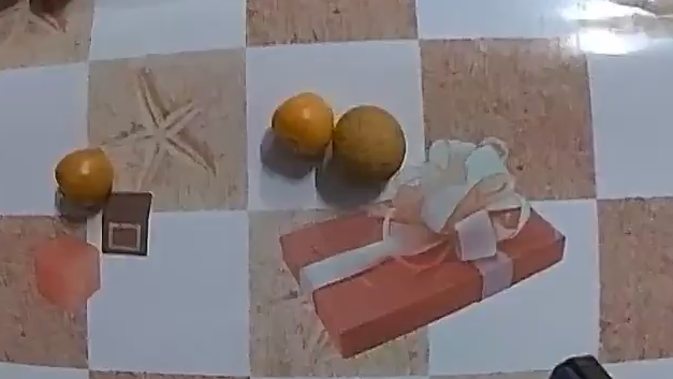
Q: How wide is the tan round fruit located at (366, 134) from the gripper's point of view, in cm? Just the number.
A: 2.7
